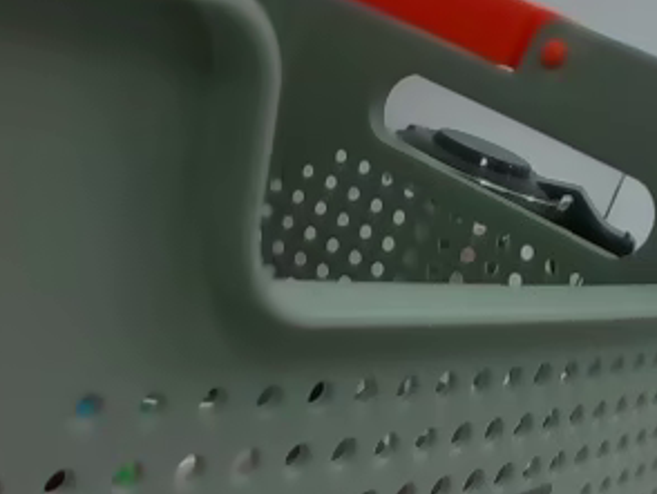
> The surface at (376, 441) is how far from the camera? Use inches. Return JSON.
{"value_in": 8.2}
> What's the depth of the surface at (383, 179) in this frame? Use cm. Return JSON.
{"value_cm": 47.6}
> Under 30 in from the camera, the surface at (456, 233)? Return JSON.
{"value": true}
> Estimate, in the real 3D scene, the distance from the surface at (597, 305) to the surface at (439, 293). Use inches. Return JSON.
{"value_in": 1.6}
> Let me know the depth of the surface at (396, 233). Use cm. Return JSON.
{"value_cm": 47.1}
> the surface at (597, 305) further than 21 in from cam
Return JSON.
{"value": false}
